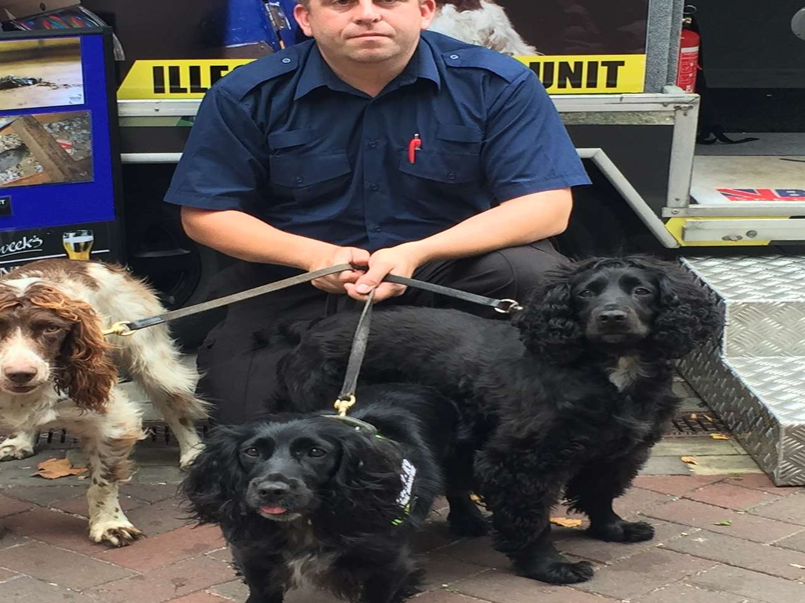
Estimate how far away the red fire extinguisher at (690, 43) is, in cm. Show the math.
Endpoints: (694, 7), (687, 92)
Actual span: about 34.9 cm
Span in the image = sqrt((694 - 687)^2 + (92 - 7)^2) = 85 px
Focal length: about 1290 px
Distance from the camera = focal length * actual span / span in the image = 1290 * 34.9 / 85 = 529.7 cm
